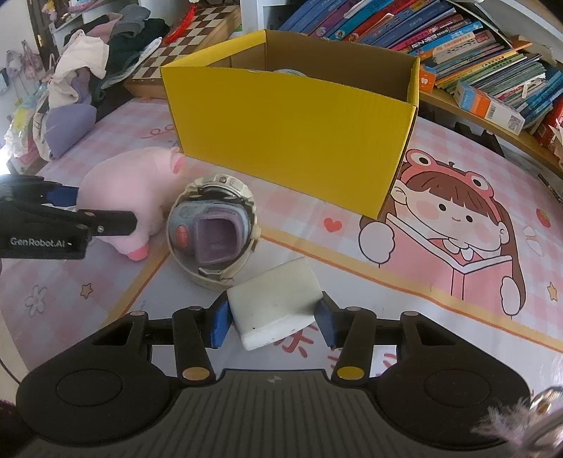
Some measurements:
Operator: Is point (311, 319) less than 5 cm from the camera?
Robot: no
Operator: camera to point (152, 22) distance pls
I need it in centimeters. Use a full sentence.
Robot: The depth of point (152, 22) is 45.2 cm.
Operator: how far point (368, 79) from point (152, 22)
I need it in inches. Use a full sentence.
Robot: Taking depth into account, point (368, 79) and point (152, 22) are 22.1 in apart.
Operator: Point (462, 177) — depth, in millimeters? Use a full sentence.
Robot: Point (462, 177) is at a depth of 278 mm.
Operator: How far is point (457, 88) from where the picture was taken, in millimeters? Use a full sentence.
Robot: From the viewpoint of this photo, point (457, 88) is 338 mm away.
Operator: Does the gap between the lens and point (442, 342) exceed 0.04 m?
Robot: yes
